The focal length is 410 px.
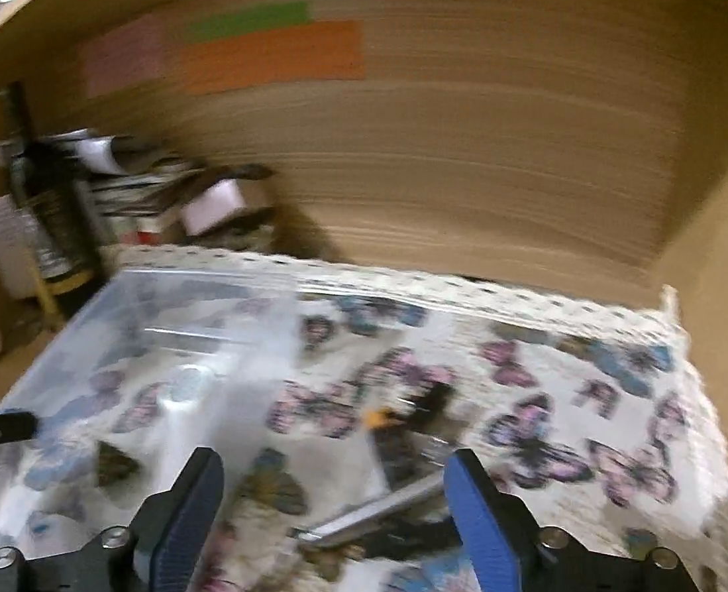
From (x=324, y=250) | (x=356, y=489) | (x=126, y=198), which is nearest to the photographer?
(x=356, y=489)

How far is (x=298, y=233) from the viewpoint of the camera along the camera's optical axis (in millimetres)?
469

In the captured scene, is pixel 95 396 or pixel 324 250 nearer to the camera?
pixel 95 396

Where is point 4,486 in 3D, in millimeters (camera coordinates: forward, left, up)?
(199, 280, -137)

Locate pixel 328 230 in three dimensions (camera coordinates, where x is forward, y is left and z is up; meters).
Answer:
(0.460, 0.040, 0.075)

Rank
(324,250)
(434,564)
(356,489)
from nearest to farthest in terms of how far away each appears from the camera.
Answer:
(434,564), (356,489), (324,250)

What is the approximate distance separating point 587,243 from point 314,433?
32.8 cm

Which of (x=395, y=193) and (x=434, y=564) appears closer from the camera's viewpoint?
(x=434, y=564)

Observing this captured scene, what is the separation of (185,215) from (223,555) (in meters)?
0.343

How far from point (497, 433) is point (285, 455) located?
14.2 cm

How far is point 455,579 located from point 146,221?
421mm

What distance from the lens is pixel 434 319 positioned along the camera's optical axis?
1.171ft

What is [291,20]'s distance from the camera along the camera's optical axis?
33.6 centimetres

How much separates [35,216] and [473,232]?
45.1 cm

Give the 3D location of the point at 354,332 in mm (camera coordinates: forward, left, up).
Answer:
(347, 8, -31)

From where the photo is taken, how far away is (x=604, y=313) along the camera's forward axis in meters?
0.328

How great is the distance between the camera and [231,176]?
0.393 meters

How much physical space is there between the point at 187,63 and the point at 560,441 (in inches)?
20.14

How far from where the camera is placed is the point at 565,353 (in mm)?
314

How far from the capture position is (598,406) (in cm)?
26.5

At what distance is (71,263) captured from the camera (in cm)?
34.8

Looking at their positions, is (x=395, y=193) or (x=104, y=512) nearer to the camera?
(x=104, y=512)

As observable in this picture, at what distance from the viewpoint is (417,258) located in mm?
449
